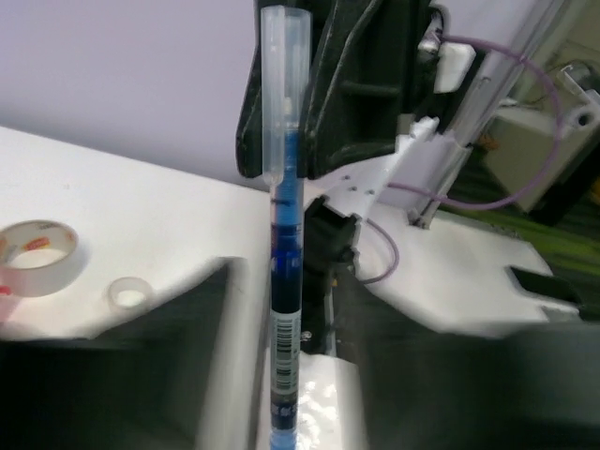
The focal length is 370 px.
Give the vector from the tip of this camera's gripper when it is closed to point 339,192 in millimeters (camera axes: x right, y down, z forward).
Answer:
(55, -60, 303)

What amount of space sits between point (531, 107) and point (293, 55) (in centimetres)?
71.7

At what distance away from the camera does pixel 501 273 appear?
0.734 m

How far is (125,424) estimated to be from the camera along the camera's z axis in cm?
6.2

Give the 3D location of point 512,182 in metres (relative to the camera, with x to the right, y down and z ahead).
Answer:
(1.960, -0.424, 3.372)

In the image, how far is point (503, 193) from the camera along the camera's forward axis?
3.368 meters

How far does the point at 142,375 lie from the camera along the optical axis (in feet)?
0.203

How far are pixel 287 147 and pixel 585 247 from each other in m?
3.709

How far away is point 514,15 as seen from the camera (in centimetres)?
55.7

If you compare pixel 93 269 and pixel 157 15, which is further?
pixel 157 15

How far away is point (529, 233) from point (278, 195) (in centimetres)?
330.4

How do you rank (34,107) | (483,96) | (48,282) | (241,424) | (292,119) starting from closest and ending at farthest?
1. (292,119)
2. (241,424)
3. (48,282)
4. (483,96)
5. (34,107)

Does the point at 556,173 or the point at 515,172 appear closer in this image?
the point at 556,173

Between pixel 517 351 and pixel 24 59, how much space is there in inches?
31.99

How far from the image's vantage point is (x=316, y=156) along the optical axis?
0.096m

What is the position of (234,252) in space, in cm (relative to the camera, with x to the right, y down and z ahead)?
(-10.0, 3.8, 56.8)

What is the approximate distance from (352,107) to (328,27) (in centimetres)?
3.1

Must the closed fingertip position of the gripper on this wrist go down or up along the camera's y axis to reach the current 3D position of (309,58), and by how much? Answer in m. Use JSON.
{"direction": "up", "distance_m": 0.065}

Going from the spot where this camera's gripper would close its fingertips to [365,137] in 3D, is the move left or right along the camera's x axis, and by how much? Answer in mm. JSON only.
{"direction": "right", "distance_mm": 32}

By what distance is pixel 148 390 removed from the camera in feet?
0.212

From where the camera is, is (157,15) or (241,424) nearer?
(241,424)

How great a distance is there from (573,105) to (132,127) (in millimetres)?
803

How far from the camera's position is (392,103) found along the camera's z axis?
148 mm

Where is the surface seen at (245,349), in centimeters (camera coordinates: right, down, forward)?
(-6.6, 14.6, 44.3)

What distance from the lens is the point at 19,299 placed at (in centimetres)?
41.0

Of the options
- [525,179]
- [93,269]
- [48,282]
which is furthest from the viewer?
[525,179]

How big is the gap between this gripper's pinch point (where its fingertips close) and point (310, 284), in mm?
324
